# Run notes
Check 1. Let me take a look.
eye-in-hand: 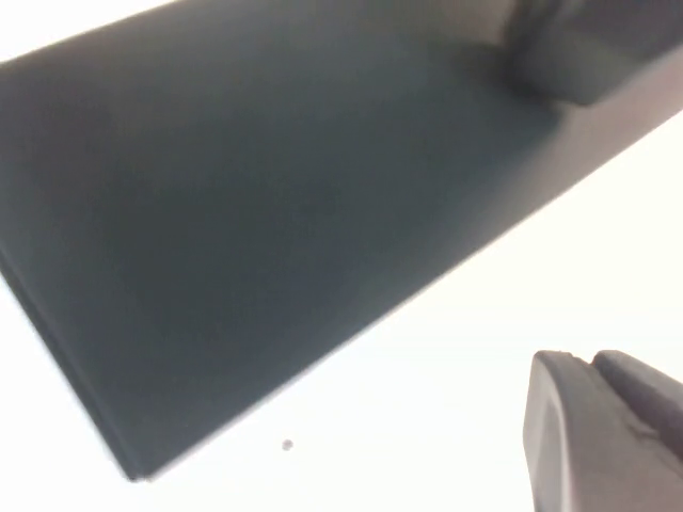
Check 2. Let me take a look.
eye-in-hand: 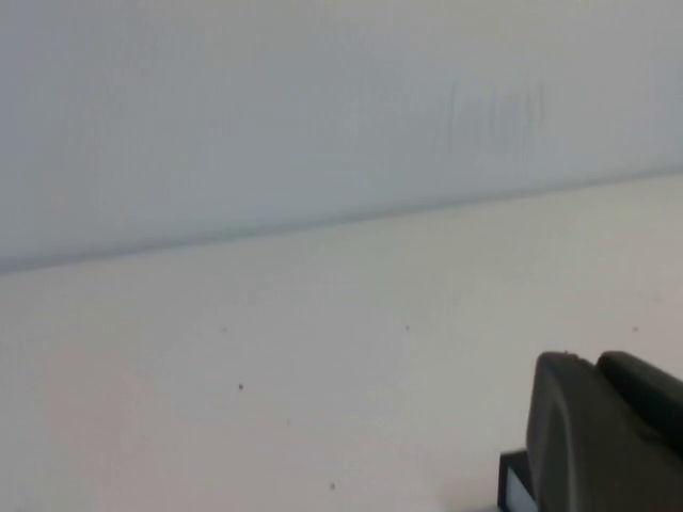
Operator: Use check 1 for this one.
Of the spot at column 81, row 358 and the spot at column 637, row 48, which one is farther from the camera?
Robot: I think the spot at column 637, row 48.
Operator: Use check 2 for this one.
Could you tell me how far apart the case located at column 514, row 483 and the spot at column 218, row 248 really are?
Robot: Roughly 0.451 meters in a straight line.
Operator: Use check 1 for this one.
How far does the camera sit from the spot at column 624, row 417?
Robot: Close to 0.086 meters.
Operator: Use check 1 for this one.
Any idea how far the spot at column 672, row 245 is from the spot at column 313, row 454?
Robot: That's roughly 0.122 meters.
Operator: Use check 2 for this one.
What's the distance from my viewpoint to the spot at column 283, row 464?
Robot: Roughly 0.379 meters from the viewpoint.
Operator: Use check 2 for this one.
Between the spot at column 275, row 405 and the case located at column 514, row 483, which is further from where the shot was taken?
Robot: The spot at column 275, row 405 is the farther one.
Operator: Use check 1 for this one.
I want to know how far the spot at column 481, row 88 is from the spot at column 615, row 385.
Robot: About 0.076 meters, straight-line.
